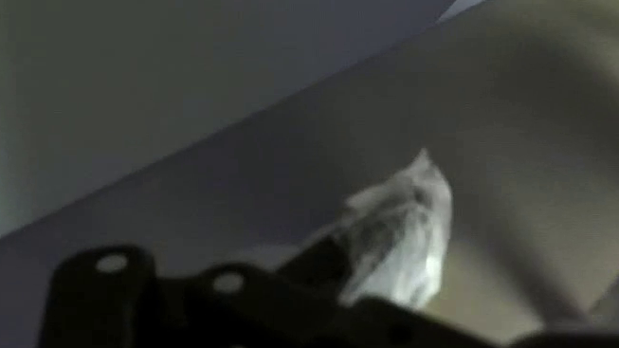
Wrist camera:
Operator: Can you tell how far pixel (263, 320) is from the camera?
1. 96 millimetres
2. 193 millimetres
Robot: 1. 96 millimetres
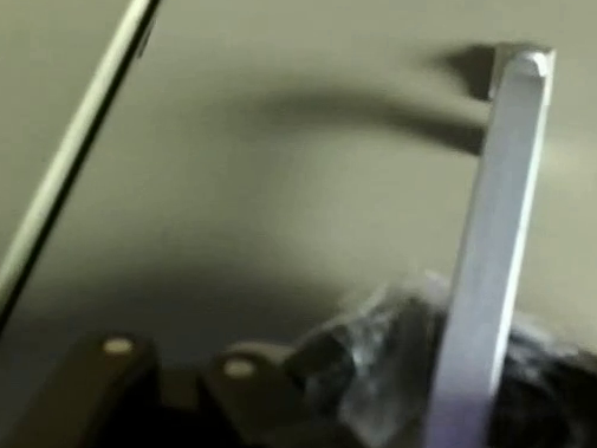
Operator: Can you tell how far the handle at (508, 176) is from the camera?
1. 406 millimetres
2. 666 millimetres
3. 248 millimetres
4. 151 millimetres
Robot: 4. 151 millimetres
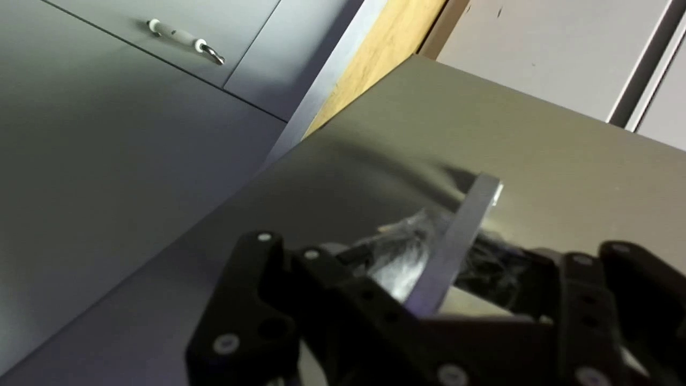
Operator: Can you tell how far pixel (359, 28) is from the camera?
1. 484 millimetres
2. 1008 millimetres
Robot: 1. 484 millimetres
